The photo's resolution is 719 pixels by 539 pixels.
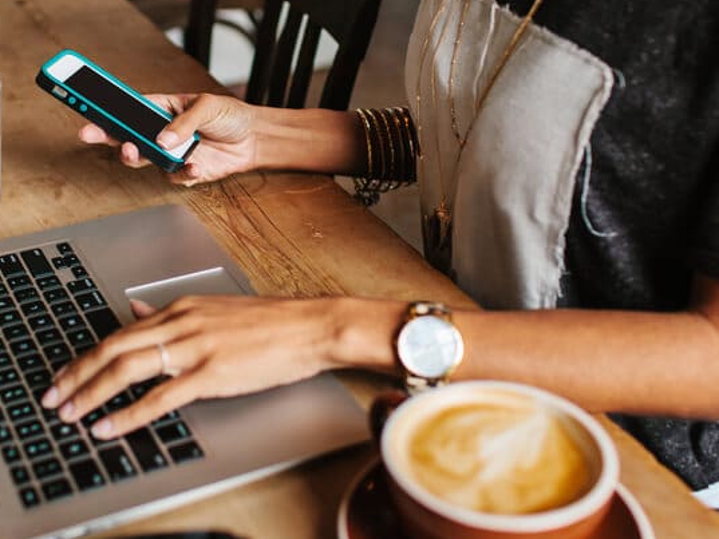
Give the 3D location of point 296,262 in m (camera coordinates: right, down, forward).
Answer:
(-0.06, -0.01, 0.90)

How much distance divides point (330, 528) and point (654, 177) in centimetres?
37

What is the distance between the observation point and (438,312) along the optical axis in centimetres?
71

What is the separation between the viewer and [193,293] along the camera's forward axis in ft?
2.76

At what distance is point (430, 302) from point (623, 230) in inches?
7.3

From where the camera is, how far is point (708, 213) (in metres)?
0.73

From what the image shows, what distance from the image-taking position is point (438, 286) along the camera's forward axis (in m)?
0.85

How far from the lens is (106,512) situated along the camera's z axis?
60cm

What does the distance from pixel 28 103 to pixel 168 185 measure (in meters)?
0.29

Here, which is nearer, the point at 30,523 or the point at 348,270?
the point at 30,523

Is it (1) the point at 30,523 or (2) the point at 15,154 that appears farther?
(2) the point at 15,154

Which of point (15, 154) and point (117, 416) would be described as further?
point (15, 154)

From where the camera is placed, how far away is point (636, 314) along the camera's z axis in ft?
2.43

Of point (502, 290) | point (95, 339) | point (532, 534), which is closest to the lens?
point (532, 534)

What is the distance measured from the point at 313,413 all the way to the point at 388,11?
336 cm

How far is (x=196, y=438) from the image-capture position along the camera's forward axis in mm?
666

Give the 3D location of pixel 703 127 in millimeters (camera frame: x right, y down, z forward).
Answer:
(247, -103, 756)

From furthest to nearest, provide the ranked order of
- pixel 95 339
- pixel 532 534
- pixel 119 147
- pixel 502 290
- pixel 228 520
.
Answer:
pixel 119 147 → pixel 502 290 → pixel 95 339 → pixel 228 520 → pixel 532 534

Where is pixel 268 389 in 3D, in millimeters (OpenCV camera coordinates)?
(-64, 84, 717)

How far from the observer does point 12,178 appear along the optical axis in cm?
102

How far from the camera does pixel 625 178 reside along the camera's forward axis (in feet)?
2.65

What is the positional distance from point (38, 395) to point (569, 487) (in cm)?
36

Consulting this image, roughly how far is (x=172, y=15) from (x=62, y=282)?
1656 mm
